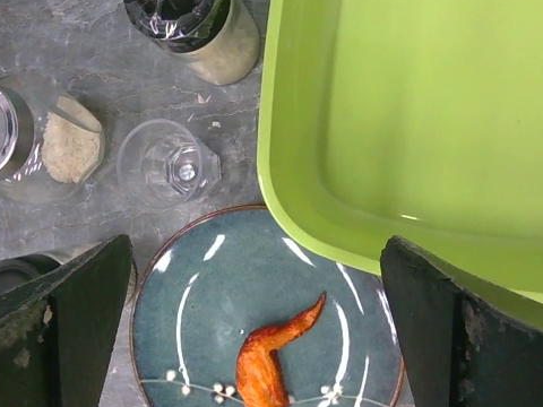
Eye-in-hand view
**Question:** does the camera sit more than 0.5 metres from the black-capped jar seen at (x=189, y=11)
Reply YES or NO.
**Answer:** NO

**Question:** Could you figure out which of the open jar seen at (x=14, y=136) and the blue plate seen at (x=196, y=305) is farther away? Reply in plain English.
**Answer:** The blue plate, by depth.

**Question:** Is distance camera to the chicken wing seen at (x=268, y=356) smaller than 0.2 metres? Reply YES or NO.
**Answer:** NO

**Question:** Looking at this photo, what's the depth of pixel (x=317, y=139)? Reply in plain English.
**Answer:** Close to 0.342 metres.

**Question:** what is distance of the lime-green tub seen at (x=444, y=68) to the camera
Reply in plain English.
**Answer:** Roughly 0.331 metres.

